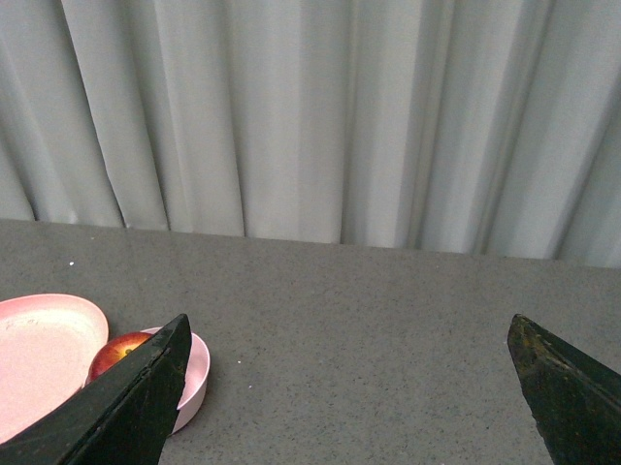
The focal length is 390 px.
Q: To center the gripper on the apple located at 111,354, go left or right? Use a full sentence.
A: From the hand's current position, the apple located at 111,354 is to the left.
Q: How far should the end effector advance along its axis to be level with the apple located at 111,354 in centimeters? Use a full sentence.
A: The approach-axis offset between the TCP and the apple located at 111,354 is 18.3 centimetres.
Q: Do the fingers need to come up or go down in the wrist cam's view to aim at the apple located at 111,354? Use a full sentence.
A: Pointing the TCP at the apple located at 111,354 means moving it in the image down.
